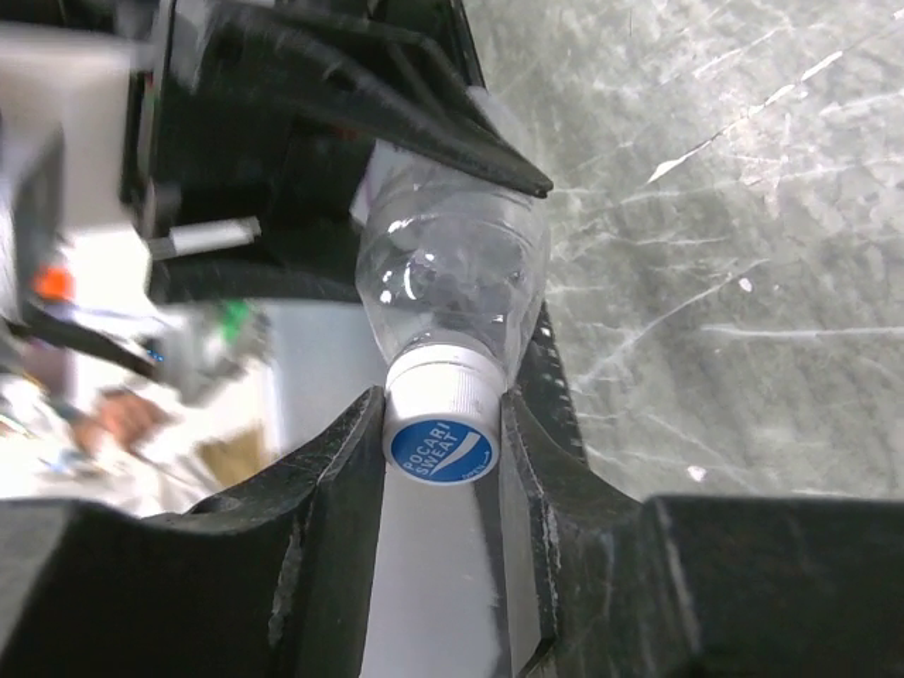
<question>If I'm looking through this camera, how far away is the bottle at (454, 254) in millimetres? No need to be exact. Reply in plain English.</question>
<answer>It's about 175 millimetres away.</answer>
<question>In the real world, how wide is the bottle at (454, 254) in millimetres? No need to be exact. Reply in plain English.</question>
<answer>The bottle at (454, 254): about 56 millimetres.</answer>
